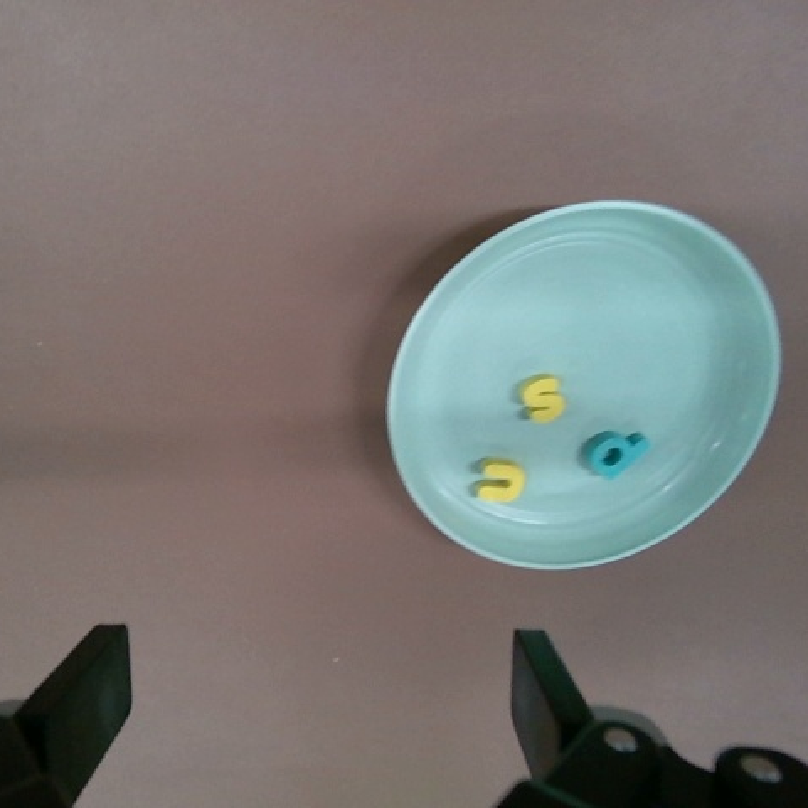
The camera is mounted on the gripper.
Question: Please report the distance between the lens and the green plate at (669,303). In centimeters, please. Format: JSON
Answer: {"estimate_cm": 33.0}

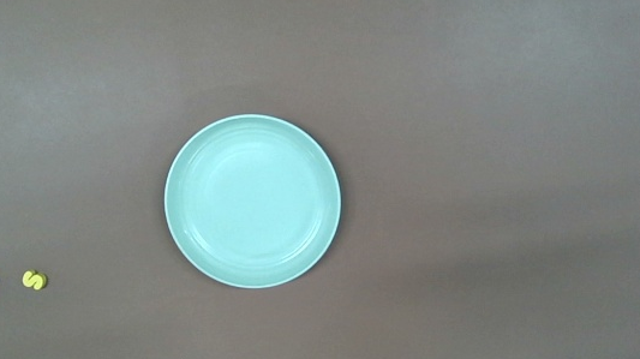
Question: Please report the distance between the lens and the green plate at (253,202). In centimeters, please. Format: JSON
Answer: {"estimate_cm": 54.6}

